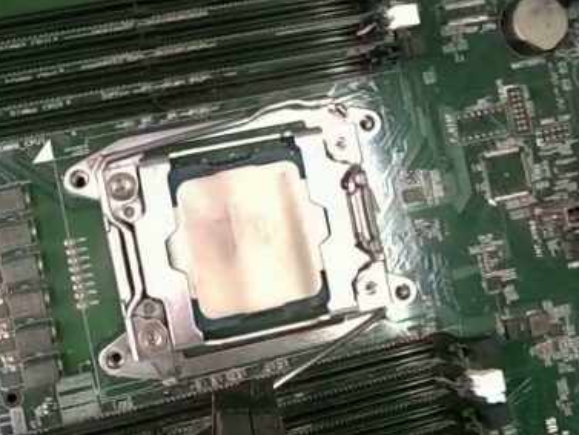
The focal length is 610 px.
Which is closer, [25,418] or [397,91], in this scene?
[25,418]

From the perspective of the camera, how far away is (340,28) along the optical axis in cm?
19.7

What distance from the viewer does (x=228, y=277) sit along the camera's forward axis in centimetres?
18.5

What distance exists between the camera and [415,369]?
205mm

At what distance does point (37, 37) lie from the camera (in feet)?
0.576

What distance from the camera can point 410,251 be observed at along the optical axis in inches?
8.17

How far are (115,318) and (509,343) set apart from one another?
130 millimetres

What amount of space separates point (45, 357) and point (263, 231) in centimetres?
7.5

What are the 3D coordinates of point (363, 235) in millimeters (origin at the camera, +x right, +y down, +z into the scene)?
(23, 6, 198)

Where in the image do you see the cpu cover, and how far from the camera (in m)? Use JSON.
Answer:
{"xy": [347, 205], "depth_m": 0.196}

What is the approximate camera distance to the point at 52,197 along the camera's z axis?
0.178m

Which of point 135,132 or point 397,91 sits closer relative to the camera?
point 135,132

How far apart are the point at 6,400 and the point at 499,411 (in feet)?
0.484

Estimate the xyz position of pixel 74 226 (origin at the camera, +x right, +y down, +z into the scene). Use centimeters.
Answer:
(-6.5, 0.3, 18.0)

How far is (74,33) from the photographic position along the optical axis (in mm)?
179

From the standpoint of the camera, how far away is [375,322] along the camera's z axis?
0.665 ft

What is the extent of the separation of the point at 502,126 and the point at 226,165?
97 mm

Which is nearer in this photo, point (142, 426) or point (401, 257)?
point (142, 426)
